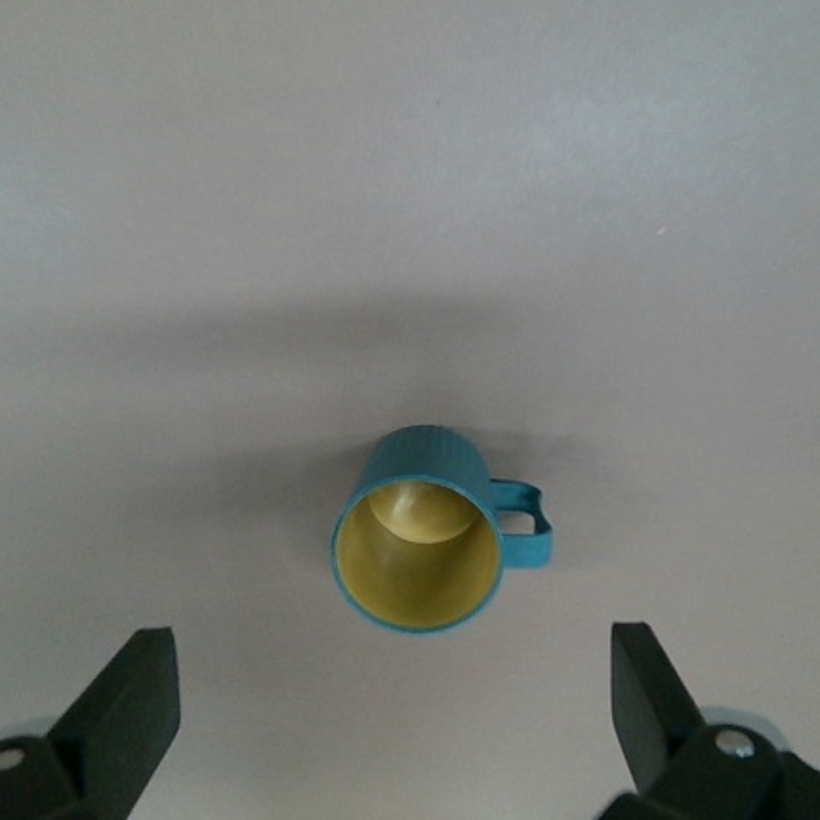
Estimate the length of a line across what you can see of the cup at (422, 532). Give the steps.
Actual size ≈ 8.2 cm
Opposite edges: (357, 486), (497, 585)
Size in pixels = √((497 − 357)² + (585 − 486)²) = 171 px
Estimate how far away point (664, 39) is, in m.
0.385
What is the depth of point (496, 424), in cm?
43.2
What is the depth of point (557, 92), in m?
0.393
